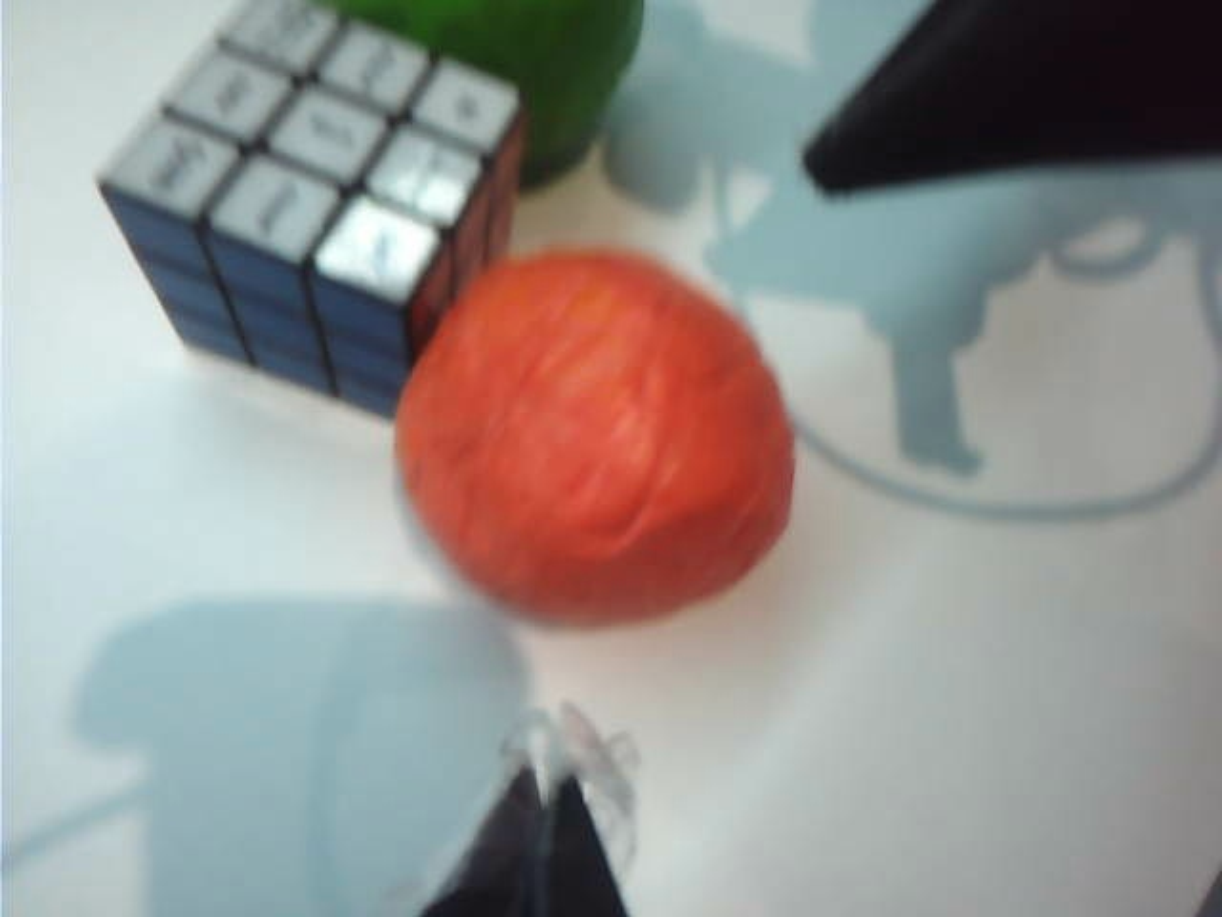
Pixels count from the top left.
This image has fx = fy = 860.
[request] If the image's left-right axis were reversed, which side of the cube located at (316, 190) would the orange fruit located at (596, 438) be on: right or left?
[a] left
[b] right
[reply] [a]
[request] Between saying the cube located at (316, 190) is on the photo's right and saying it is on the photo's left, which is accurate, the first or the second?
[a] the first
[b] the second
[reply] [b]
